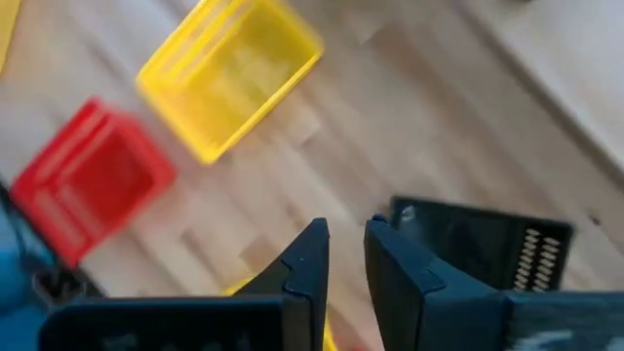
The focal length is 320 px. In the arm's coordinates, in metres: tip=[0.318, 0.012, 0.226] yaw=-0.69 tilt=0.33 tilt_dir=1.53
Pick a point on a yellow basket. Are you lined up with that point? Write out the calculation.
Yellow basket: at (241, 50)
Where the gripper would land: (372, 173)
Offset right in the picture ≈ -0.141 m
Offset up in the picture ≈ 0.134 m
Picture right, in the arm's axes = (cos(yaw), sin(yaw)) = (cos(-0.69), sin(-0.69)) = (0.771, -0.637)
Picture up, in the arm's axes = (-sin(yaw), cos(yaw)) = (0.637, 0.771)
Move = offset right × picture right + offset up × picture up = -0.141 × (0.771, -0.637) + 0.134 × (0.637, 0.771) = (-0.023, 0.193) m
New position = tip + move = (0.318, 0.012) + (-0.023, 0.193) = (0.295, 0.205) m
Length of the move = √((-0.023)² + 0.193²) = 0.194 m
Lined up (within 0.02 m)? 0.194 ≥ 0.02, so no
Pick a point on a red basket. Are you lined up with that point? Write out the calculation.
Red basket: at (100, 170)
Where the gripper would land: (372, 173)
Offset right in the picture ≈ -0.323 m
Offset up in the picture ≈ 0.000 m
Picture right, in the arm's axes = (cos(yaw), sin(yaw)) = (cos(-0.69), sin(-0.69)) = (0.771, -0.637)
Picture up, in the arm's axes = (-sin(yaw), cos(yaw)) = (0.637, 0.771)
Move = offset right × picture right + offset up × picture up = -0.323 × (0.771, -0.637) + 0.000 × (0.637, 0.771) = (-0.249, 0.206) m
New position = tip + move = (0.318, 0.012) + (-0.249, 0.206) = (0.069, 0.218) m
Length of the move = √((-0.249)² + 0.206²) = 0.323 m
Lined up (within 0.02 m)? 0.323 ≥ 0.02, so no
